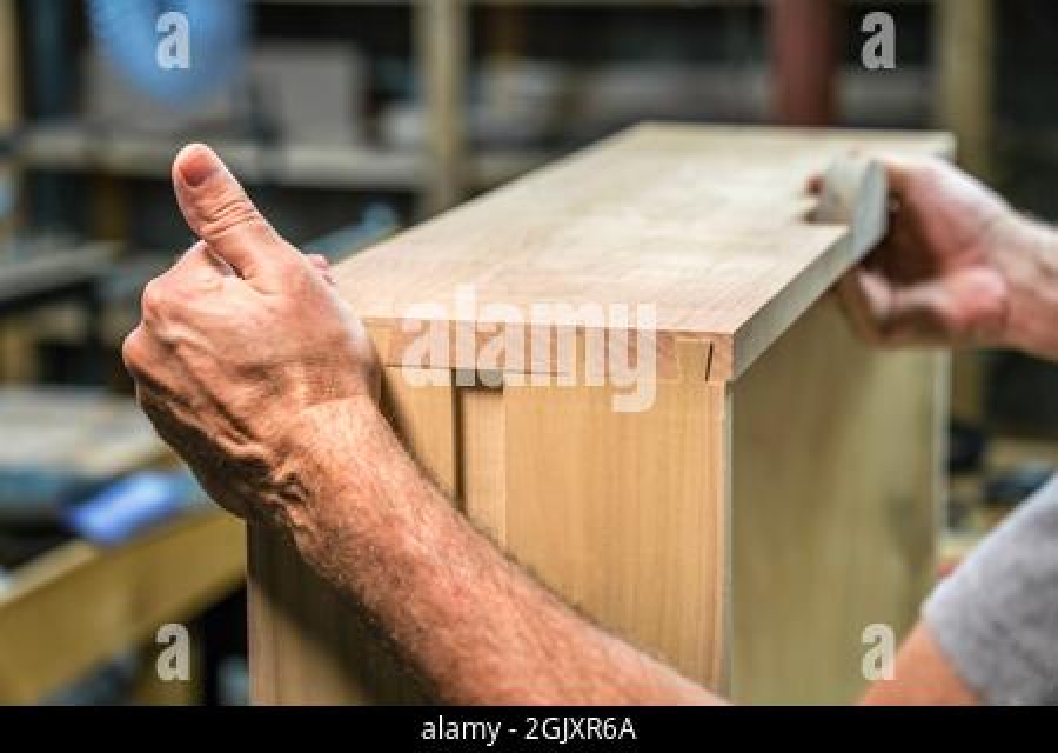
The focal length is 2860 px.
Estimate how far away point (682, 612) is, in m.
1.399
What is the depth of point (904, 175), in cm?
186.8
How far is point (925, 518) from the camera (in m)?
2.019
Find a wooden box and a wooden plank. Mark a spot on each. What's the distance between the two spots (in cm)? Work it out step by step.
Wooden box: pixel (659, 455), depth ~ 137.8 cm
Wooden plank: pixel (633, 238), depth ~ 158.1 cm
Difference across the image ~ 11.4 cm
Depth difference = 158.1 - 137.8 = 20.3 cm
Total distance = sqrt(difference across the image**2 + depth difference**2) = sqrt(11.4**2 + 20.3**2) = 23.3 cm
